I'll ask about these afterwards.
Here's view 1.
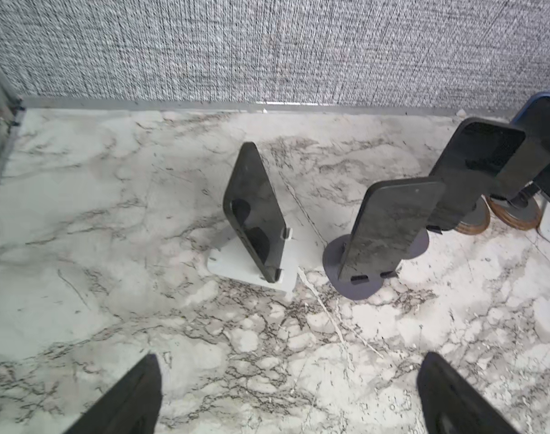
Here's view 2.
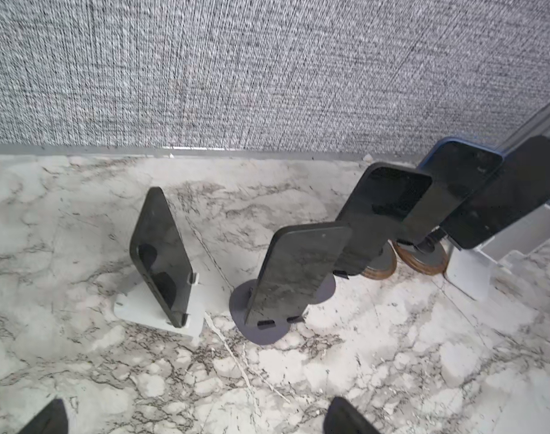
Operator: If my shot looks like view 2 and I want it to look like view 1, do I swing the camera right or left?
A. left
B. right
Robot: A
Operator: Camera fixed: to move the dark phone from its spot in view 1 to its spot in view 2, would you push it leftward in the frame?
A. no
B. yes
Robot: B
